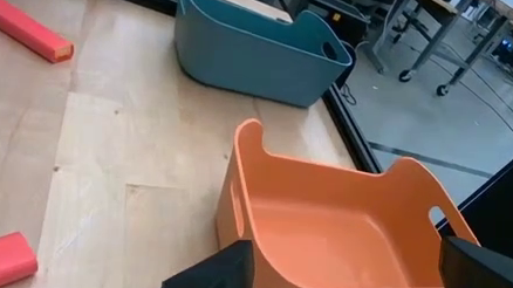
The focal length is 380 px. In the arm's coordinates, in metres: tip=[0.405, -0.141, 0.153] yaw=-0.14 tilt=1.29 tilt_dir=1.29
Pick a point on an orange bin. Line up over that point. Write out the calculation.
Orange bin: pixel (332, 239)
Where the gripper would land: below the picture
Offset right in the picture ≈ 0.084 m
Offset up in the picture ≈ 0.169 m
Picture right, in the arm's axes = (cos(yaw), sin(yaw)) = (cos(-0.14), sin(-0.14)) = (0.990, -0.140)
Picture up, in the arm's axes = (-sin(yaw), cos(yaw)) = (0.140, 0.990)
Move = offset right × picture right + offset up × picture up = 0.084 × (0.990, -0.140) + 0.169 × (0.140, 0.990) = (0.107, 0.156) m
Goal = tip + move = (0.405, -0.141) + (0.107, 0.156) = (0.512, 0.015) m
Distance to move = √(0.107² + 0.156²) = 0.189 m
Lined up already (within 0.02 m)? 0.189 ≥ 0.02, so no
